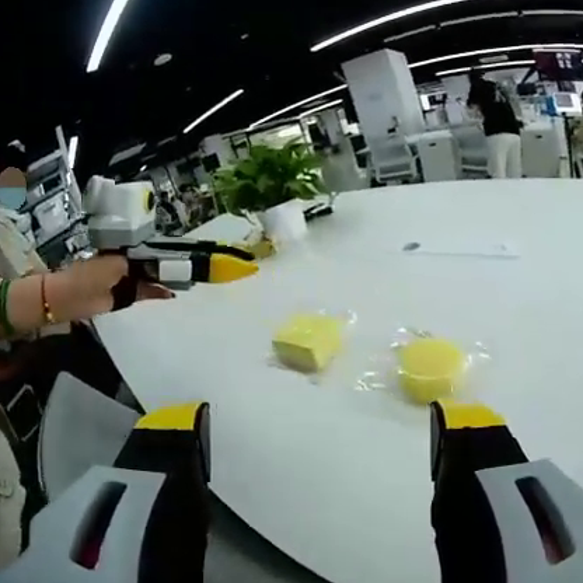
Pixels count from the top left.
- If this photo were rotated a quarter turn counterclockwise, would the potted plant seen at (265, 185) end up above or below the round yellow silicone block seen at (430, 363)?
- below
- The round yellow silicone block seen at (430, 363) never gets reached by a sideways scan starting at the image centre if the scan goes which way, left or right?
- left
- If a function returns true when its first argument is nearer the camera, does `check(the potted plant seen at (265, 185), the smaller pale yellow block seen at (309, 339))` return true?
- no
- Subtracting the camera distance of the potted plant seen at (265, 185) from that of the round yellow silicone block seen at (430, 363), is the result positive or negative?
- negative
